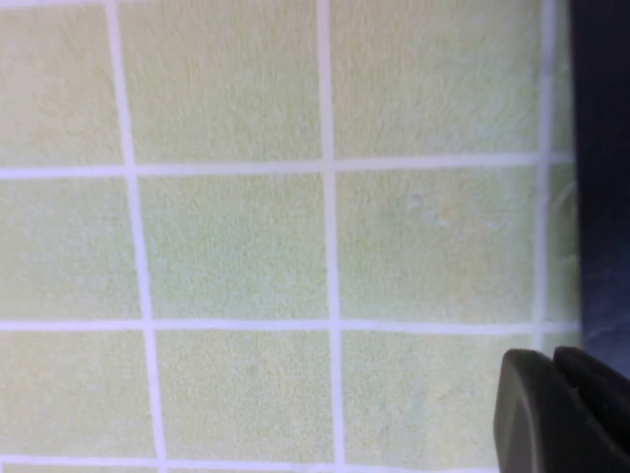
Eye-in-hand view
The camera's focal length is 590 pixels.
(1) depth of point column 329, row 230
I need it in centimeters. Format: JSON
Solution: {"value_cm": 15.6}
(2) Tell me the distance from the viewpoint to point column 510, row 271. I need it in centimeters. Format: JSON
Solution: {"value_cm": 15.3}
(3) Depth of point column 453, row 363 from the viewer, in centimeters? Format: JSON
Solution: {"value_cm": 15.8}
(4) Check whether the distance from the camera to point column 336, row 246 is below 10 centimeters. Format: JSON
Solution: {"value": false}
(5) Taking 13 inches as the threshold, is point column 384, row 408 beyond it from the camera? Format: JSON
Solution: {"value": false}
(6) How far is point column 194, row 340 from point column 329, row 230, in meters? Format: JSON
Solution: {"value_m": 0.049}
